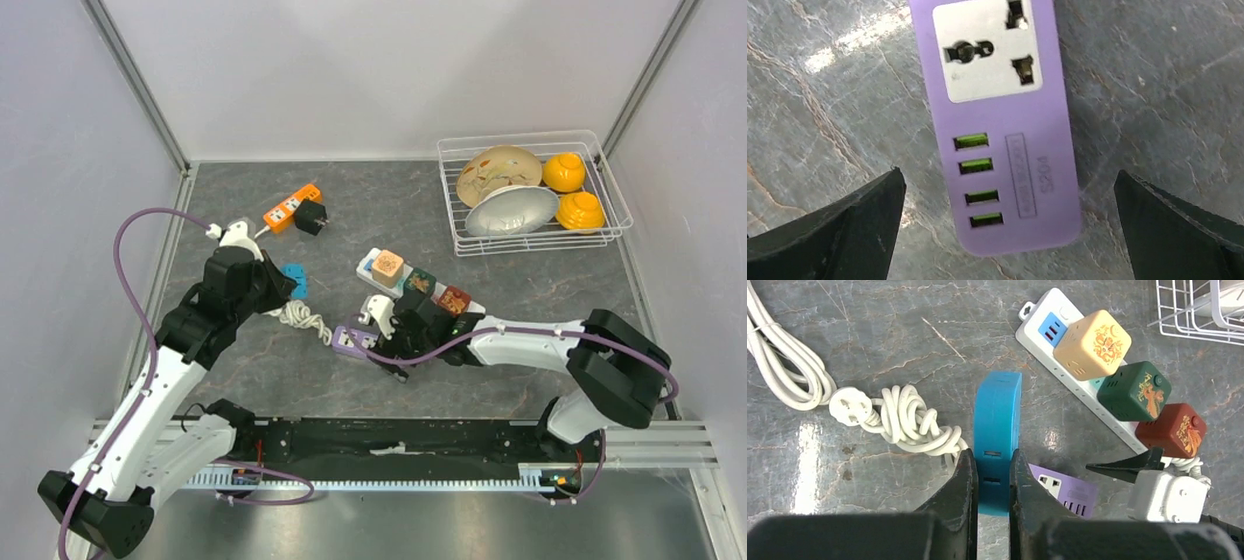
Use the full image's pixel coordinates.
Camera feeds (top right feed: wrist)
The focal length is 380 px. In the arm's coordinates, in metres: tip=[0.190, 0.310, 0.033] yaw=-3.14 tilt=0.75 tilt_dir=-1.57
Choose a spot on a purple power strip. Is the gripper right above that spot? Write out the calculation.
Purple power strip: pixel (988, 82)
Spot straight below the gripper: (1009, 182)
Offset right in the picture ≈ -0.007 m
Offset up in the picture ≈ 0.039 m
Picture right, in the arm's axes = (cos(yaw), sin(yaw)) = (cos(-3.14), sin(-3.14)) = (-1.000, -0.002)
Picture up, in the arm's axes = (-sin(yaw), cos(yaw)) = (0.002, -1.000)
Move = offset right × picture right + offset up × picture up = -0.007 × (-1.000, -0.002) + 0.039 × (0.002, -1.000) = (0.007, -0.039) m
Target = tip + move = (0.190, 0.310) + (0.007, -0.039) = (0.197, 0.271) m
Length of the move = √(0.007² + (-0.039)²) = 0.040 m
Lined up (within 0.02 m)? 0.040 ≥ 0.02, so no
